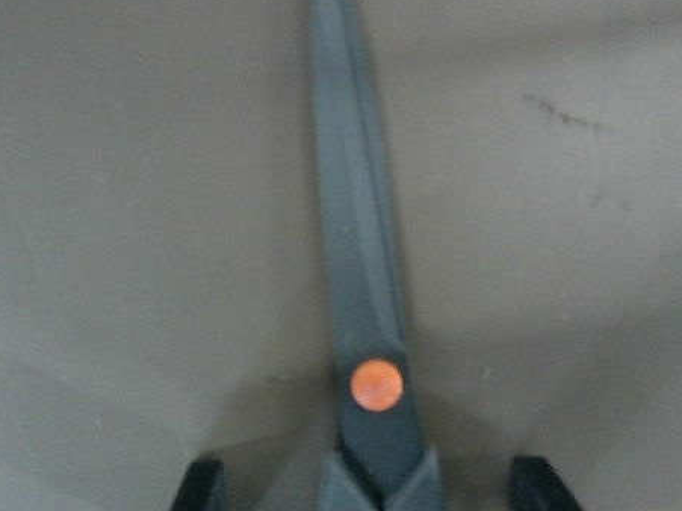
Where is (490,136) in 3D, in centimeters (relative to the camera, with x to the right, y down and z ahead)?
(2.9, -2.3, 14.1)

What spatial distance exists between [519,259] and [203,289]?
0.212 ft

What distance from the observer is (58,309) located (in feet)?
0.46

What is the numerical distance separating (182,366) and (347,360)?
0.112ft

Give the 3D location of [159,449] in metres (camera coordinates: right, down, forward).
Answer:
(-0.038, 0.041, 0.144)

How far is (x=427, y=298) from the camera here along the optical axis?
0.14 metres

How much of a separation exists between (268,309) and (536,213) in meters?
0.06

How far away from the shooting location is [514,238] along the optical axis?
0.14 meters

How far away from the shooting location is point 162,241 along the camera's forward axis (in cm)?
13.9

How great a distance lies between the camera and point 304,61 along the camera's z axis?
13.7 centimetres

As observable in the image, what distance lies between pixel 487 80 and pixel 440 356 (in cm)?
5.6

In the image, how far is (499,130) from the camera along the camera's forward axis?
5.54 inches

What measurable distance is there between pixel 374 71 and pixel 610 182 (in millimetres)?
52

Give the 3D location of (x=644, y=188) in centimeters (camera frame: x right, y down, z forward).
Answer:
(6.1, -1.3, 14.4)

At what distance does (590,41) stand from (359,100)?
0.05 meters

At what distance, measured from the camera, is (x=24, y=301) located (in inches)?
5.47

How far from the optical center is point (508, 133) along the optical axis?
5.54 inches

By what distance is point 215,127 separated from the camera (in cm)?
13.7
